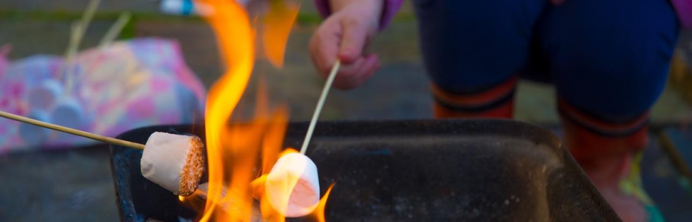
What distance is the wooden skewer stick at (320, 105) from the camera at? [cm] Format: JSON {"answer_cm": 53.8}
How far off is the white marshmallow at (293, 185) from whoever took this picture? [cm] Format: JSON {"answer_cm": 47.6}
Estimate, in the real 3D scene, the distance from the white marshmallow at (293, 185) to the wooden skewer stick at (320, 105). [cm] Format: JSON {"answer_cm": 7.2}
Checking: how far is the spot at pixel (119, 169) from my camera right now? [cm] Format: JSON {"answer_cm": 50.5}
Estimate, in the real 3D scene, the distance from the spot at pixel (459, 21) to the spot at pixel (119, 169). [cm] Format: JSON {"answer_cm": 25.8}
